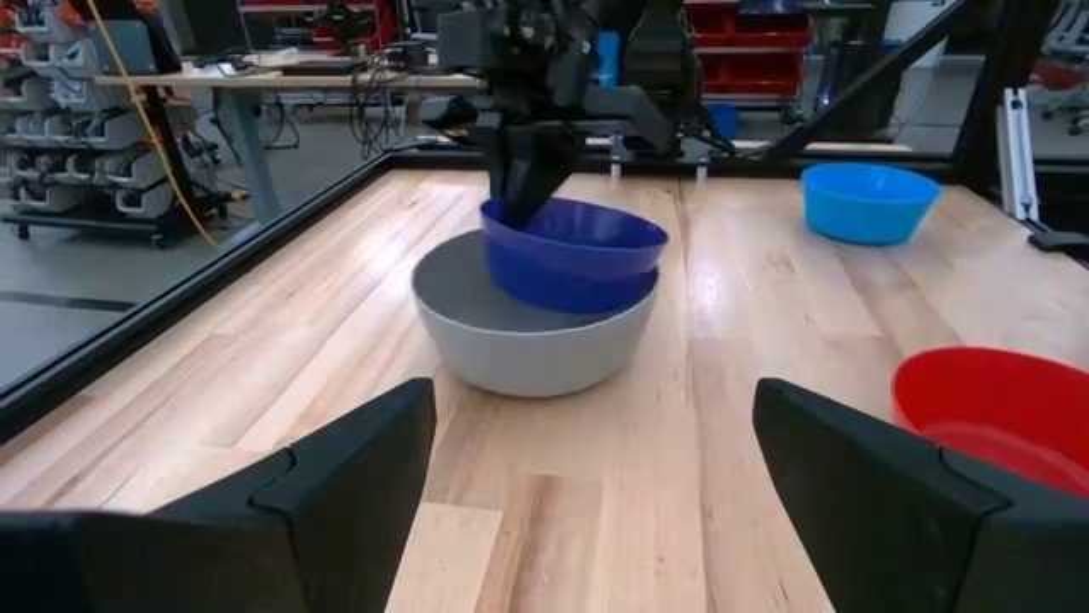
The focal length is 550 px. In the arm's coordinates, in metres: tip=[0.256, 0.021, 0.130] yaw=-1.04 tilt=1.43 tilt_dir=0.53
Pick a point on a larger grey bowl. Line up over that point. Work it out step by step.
Larger grey bowl: at (531, 348)
Where the gripper would land: below the image
Offset right in the image ≈ -0.021 m
Offset up in the image ≈ 0.165 m
Image right, in the arm's axes = (cos(yaw), sin(yaw)) = (cos(-1.04), sin(-1.04)) = (0.506, -0.862)
Image up, in the arm's axes = (-sin(yaw), cos(yaw)) = (0.862, 0.506)
Move = offset right * image right + offset up * image up = -0.021 * (0.506, -0.862) + 0.165 * (0.862, 0.506) = (0.132, 0.102) m
New position = tip + move = (0.256, 0.021) + (0.132, 0.102) = (0.388, 0.123) m
Distance to move = sqrt(0.132^2 + 0.102^2) = 0.167 m
Already lined up (within 0.02 m)? 0.167 >= 0.02, so no
